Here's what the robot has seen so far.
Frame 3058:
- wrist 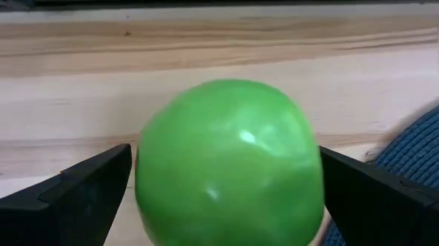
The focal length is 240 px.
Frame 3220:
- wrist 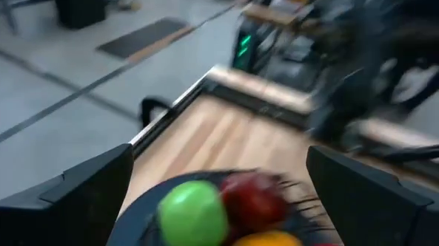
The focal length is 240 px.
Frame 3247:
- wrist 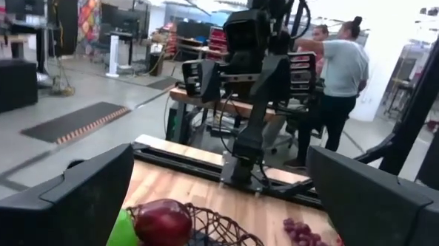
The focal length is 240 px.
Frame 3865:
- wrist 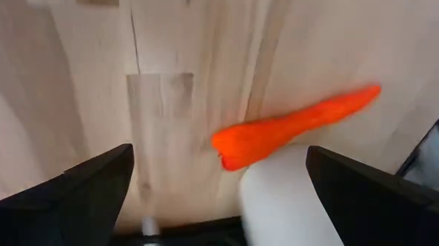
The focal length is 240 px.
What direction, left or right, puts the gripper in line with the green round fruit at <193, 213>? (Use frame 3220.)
Horizontally, the green round fruit at <193, 213> is offset from the gripper to the left.

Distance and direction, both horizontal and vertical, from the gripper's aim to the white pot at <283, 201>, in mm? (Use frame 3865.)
In the plane at right angles to the fingers, the tool must move to align with the white pot at <283, 201> by 53 mm to the right and 72 mm down.

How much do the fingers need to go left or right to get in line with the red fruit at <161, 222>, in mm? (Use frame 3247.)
Measured sideways from the fingers, the position of the red fruit at <161, 222> is 72 mm to the left.

